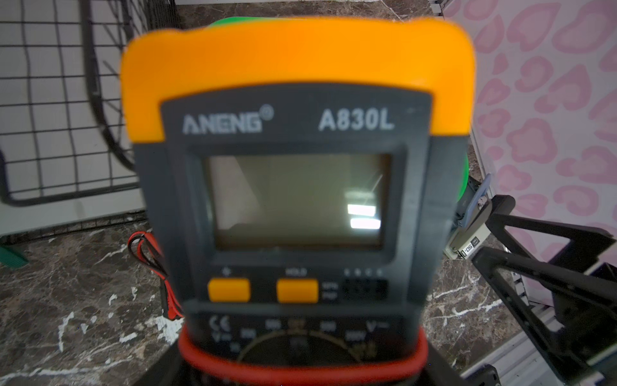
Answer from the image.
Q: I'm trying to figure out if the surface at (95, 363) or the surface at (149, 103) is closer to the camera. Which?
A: The surface at (149, 103).
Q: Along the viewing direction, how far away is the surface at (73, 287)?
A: ~10.6 in.
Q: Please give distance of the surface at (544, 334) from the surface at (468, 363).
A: ~15.0 in.
